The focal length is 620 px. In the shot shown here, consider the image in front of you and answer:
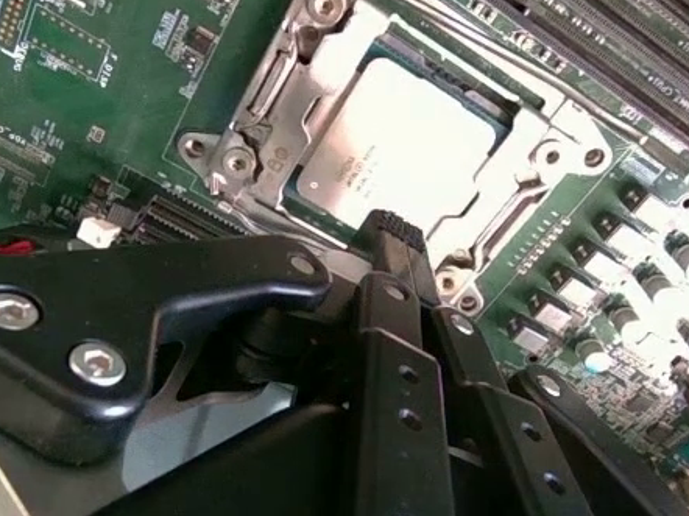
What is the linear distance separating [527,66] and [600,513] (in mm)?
109

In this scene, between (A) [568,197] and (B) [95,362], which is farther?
(A) [568,197]

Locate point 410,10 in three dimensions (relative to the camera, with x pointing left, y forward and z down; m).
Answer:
(-0.016, 0.152, -0.060)

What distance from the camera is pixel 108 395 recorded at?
0.226 ft

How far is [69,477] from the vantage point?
6.8cm

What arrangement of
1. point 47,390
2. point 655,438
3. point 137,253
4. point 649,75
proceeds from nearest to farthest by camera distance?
point 47,390, point 137,253, point 649,75, point 655,438

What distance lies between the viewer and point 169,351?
0.10 meters

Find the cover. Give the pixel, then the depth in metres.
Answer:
[339, 58], 0.153 metres

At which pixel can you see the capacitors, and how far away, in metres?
(616, 311), 0.193 metres

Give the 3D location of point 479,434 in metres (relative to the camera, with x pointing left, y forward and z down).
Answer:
(-0.021, 0.095, 0.028)

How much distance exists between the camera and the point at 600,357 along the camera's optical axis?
19.3 centimetres

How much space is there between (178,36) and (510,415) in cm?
12.4

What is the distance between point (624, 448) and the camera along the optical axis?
0.363 feet

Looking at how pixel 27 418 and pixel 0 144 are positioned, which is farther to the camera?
pixel 0 144

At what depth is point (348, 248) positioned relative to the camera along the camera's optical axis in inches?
6.10

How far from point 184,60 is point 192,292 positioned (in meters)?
0.09

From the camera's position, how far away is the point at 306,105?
0.521 ft

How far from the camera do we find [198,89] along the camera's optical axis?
166mm

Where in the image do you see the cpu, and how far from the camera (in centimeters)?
(382, 147), 16.3 centimeters

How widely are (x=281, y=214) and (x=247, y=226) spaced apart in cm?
1.1
